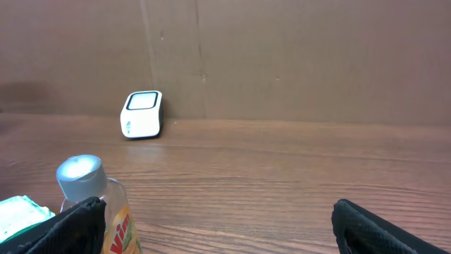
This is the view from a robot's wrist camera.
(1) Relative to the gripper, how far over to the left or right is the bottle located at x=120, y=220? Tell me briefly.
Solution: Maybe 9.0 centimetres to the left.
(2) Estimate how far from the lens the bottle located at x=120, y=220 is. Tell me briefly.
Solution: Roughly 19.6 centimetres from the viewpoint.
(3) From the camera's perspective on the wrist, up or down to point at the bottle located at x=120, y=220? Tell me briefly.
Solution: In the picture, down.
